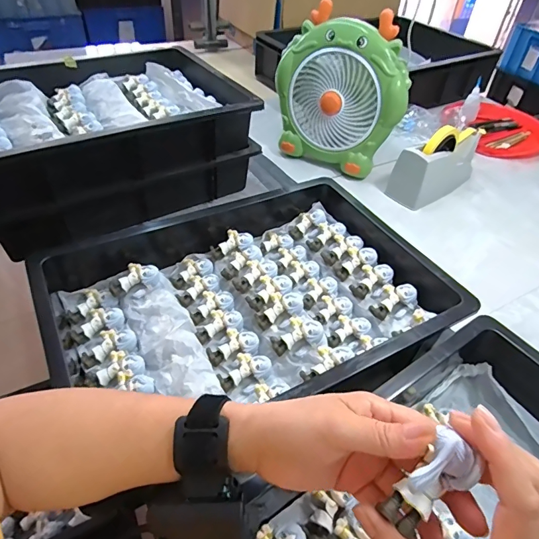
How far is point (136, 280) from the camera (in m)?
0.519
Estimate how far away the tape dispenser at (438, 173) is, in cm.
79.7
